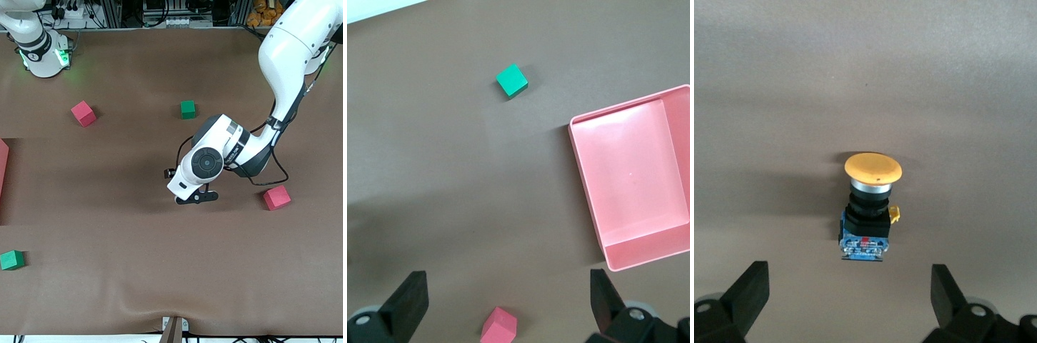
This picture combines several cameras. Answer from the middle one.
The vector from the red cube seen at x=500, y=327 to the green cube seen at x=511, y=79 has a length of 0.54m.
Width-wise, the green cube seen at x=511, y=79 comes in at 0.05m.
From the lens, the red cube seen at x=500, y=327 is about 0.62m away.
